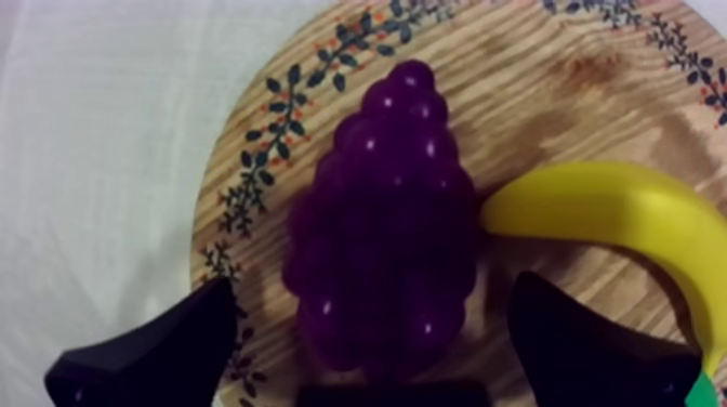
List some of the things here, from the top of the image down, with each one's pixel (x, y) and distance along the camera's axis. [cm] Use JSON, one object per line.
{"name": "round wooden plate", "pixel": [526, 86], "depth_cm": 16.4}
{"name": "yellow toy banana", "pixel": [651, 213], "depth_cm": 12.6}
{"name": "purple toy grapes", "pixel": [380, 263], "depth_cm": 13.5}

